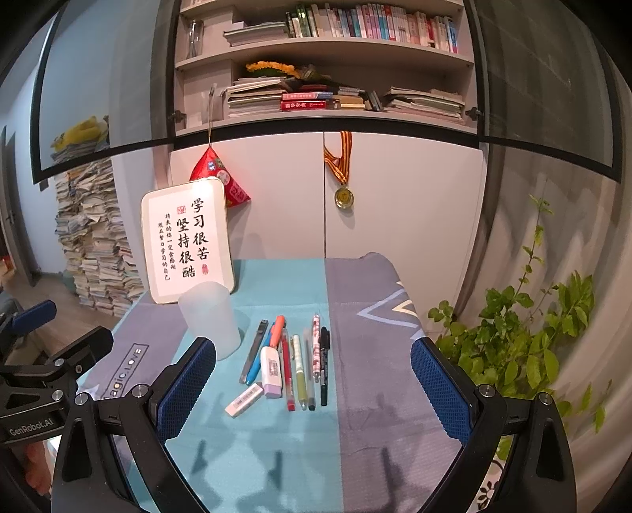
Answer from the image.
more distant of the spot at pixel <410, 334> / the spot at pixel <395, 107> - The spot at pixel <395, 107>.
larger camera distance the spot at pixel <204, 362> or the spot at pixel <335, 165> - The spot at pixel <335, 165>.
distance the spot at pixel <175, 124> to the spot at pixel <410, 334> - 915 mm.
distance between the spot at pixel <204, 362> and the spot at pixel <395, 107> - 874 mm.
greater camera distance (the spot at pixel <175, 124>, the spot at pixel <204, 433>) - The spot at pixel <175, 124>.
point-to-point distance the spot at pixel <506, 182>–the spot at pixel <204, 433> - 986 mm.
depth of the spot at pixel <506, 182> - 589 mm.
